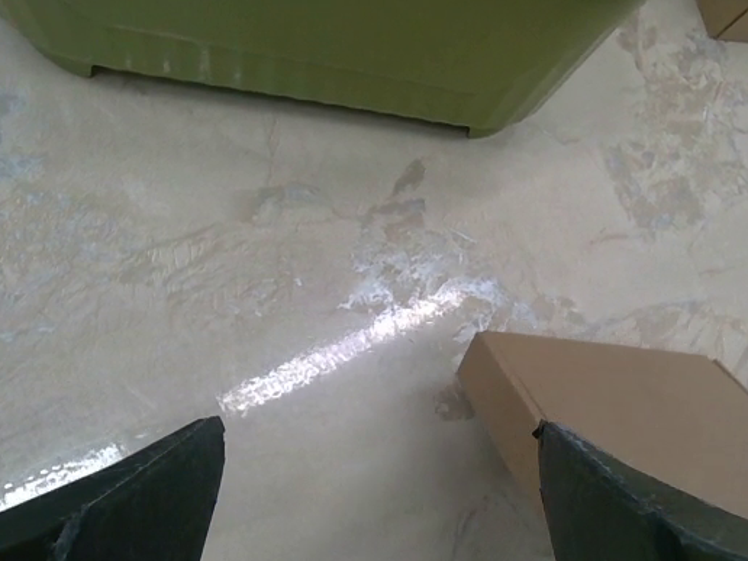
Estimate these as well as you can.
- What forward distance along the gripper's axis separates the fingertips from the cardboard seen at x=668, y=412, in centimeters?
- 8.2 cm
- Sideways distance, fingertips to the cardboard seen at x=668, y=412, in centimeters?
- right by 14.3 cm
